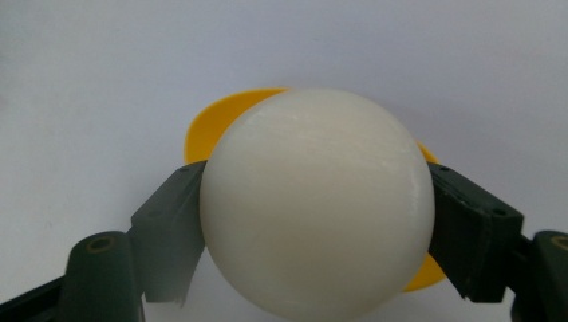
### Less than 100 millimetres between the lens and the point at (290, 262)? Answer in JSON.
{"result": true}

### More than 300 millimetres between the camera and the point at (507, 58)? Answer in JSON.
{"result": false}

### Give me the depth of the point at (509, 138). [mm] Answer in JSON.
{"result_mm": 169}

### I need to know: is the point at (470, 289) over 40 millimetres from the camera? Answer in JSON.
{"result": true}

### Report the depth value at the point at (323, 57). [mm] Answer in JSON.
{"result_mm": 201}

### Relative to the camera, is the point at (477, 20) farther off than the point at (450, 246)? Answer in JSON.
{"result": true}

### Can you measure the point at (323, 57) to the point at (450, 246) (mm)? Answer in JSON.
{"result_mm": 157}

